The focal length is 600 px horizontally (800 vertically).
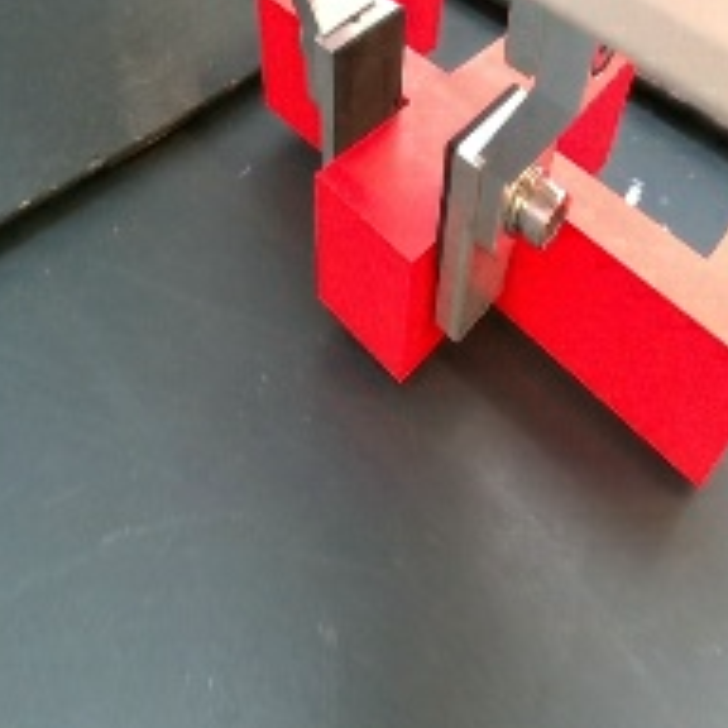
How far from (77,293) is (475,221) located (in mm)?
113

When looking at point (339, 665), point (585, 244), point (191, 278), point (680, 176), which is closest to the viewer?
point (339, 665)

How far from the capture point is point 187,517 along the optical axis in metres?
0.13

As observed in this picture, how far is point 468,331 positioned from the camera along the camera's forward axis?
16.3cm

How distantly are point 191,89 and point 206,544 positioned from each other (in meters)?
0.12

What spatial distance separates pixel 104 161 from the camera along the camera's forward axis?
186mm

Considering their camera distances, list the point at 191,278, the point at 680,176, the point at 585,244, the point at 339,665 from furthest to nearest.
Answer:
the point at 680,176
the point at 191,278
the point at 585,244
the point at 339,665

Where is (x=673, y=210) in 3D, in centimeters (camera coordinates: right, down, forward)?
(10.1, -3.8, 19.1)

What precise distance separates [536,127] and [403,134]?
5.5 cm

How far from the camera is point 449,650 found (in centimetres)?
11.9

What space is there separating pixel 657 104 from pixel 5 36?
220 millimetres

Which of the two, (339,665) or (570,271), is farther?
(570,271)

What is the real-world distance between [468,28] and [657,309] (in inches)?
6.00

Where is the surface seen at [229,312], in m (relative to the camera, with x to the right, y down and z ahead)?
(-0.037, -0.011, 0.165)

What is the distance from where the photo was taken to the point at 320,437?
0.475ft

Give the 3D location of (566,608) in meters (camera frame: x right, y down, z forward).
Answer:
(0.043, 0.039, 0.124)

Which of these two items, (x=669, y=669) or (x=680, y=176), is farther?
(x=680, y=176)

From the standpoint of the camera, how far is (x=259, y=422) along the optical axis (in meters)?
0.15

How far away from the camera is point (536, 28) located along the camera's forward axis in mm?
97

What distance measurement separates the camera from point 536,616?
123mm

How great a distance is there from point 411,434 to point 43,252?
117 mm

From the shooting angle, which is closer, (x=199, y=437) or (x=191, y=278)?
(x=199, y=437)

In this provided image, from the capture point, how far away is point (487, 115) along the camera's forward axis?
0.12 metres
